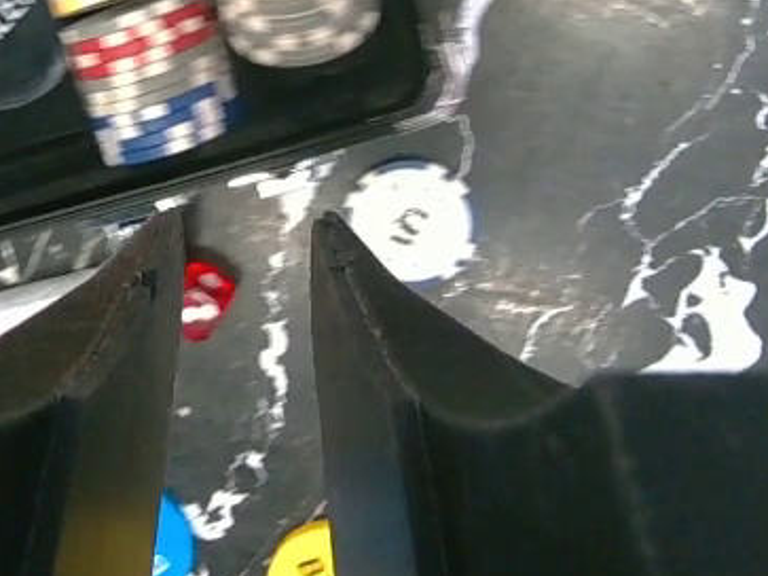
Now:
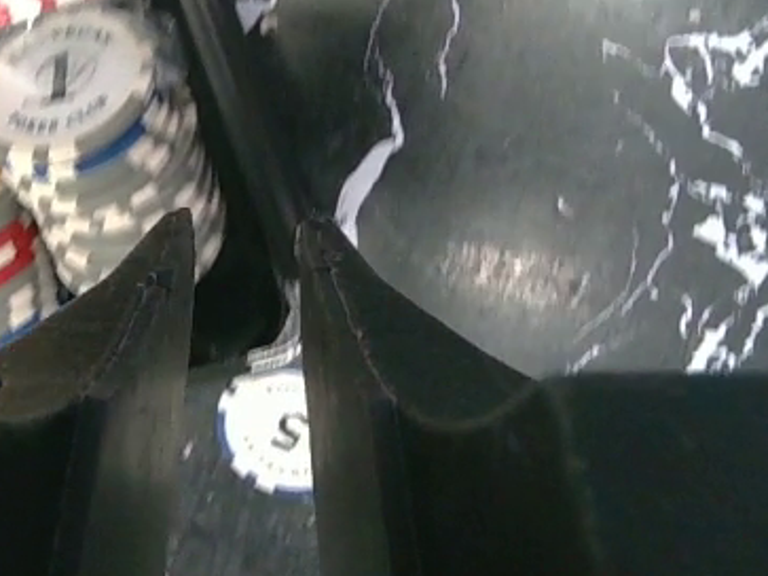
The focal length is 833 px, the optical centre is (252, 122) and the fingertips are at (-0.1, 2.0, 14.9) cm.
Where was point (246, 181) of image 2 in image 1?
out of view
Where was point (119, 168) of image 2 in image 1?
out of view
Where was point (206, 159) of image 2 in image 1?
out of view
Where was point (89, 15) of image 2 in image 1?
out of view
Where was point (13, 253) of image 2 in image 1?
[202, 23]
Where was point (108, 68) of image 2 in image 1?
out of view
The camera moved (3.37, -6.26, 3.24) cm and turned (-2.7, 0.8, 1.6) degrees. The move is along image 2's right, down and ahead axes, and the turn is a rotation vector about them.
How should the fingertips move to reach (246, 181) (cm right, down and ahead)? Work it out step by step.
Match in image 1: out of view, so can't triangulate
Depth by eye: about 17.3 cm
Right of the camera = (x - centre x) * depth / focal length = (246 - 252) * 17.3 / 833 = -0.1 cm
Down from the camera = (y - centre y) * depth / focal length = (181 - 122) * 17.3 / 833 = 1.2 cm
Offset = (right, down, depth) - fingertips = (-0.1, 1.2, 17.3) - (-0.1, 2.0, 14.9) = (0.0, -0.8, 2.4) cm
Between the fingers? no
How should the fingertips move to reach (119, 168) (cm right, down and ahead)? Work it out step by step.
Match in image 1: out of view, so can't triangulate
Depth by eye: about 16.1 cm
Right of the camera = (x - centre x) * depth / focal length = (119 - 252) * 16.1 / 833 = -2.6 cm
Down from the camera = (y - centre y) * depth / focal length = (168 - 122) * 16.1 / 833 = 0.9 cm
Offset = (right, down, depth) - fingertips = (-2.6, 0.9, 16.1) - (-0.1, 2.0, 14.9) = (-2.5, -1.1, 1.2) cm
Between the fingers? no
